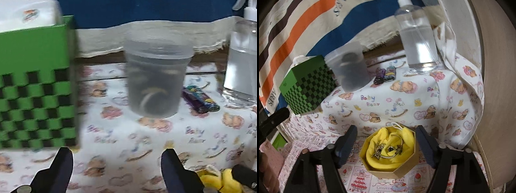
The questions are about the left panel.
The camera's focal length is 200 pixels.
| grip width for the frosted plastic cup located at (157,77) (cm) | 8.3 |
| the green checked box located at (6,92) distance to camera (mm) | 175 |
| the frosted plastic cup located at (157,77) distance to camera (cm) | 24.5 |
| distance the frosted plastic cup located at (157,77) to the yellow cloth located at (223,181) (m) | 0.202 |
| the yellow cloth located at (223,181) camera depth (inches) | 10.5 |
